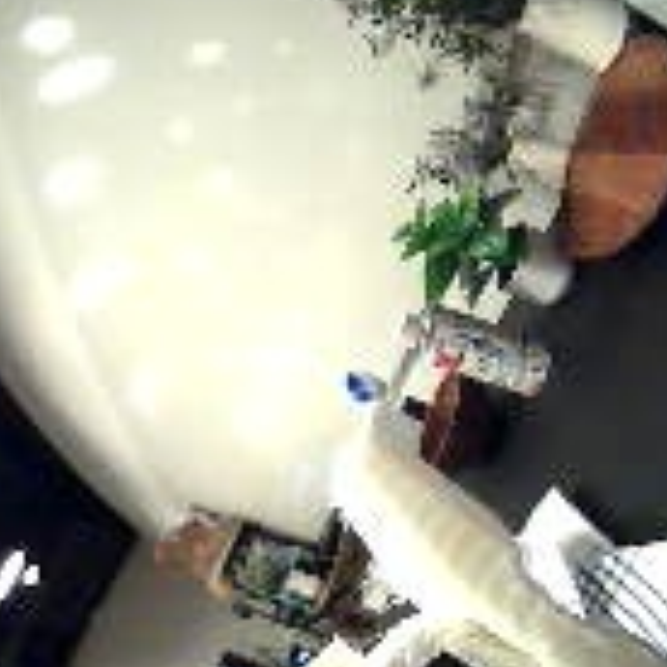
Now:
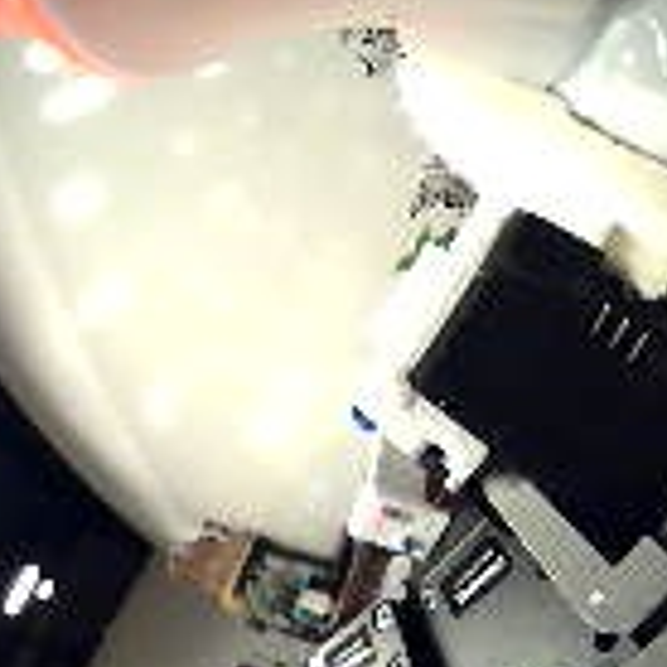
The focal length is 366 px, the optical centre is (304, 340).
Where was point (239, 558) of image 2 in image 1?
[225, 543]
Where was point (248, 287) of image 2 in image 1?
[243, 269]
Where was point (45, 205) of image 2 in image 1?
[42, 186]
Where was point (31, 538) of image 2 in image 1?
[18, 524]
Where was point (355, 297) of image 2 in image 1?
[347, 280]
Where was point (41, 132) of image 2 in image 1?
[41, 118]
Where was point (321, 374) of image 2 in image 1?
[312, 357]
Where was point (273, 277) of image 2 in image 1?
[267, 260]
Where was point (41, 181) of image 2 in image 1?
[38, 162]
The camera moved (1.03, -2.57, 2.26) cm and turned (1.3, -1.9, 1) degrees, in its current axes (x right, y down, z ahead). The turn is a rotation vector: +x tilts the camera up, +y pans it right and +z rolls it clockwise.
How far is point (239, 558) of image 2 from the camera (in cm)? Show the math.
Match in image 1: (225, 543)
Lens distortion: too large to triangulate
Depth by eye ≈ 217.9 cm
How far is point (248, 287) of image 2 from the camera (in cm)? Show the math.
Match in image 1: (243, 269)
Lens distortion: small
Corrected for the turn = (243, 269) rotated by (-1.3, 1.9, -1) degrees = (254, 279)
Parallax in y = 279 - 287 = -8 px, too small to triangulate
Depth by eye ≈ 91.1 cm
